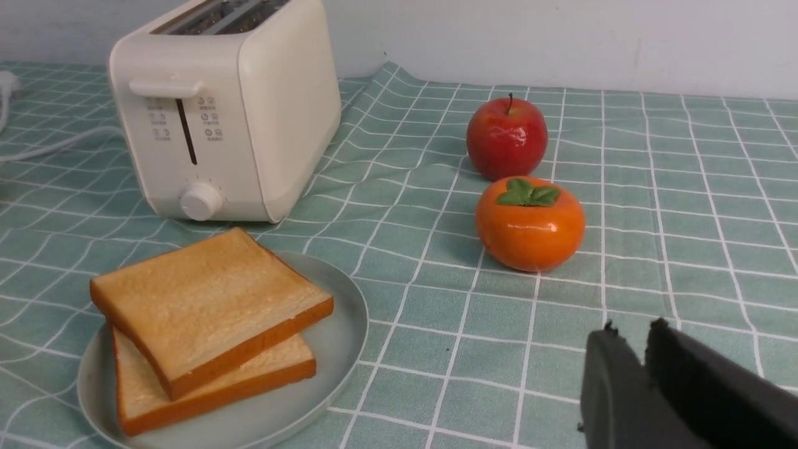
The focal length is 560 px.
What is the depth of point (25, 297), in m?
0.45
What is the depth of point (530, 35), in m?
0.67
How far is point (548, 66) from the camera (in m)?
0.69
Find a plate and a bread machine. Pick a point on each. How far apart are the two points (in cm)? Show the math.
Plate: at (337, 349), depth ≈ 38.5 cm
Bread machine: at (230, 106), depth ≈ 44.1 cm
Difference in the image plane ≈ 20.0 cm
Depth difference = 44.1 − 38.5 = 5.6 cm
Total distance = √(difference in the image plane² + depth difference²) = √(20.0² + 5.6²) = 20.8 cm
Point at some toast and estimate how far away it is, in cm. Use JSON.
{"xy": [209, 300], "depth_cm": 38.0}
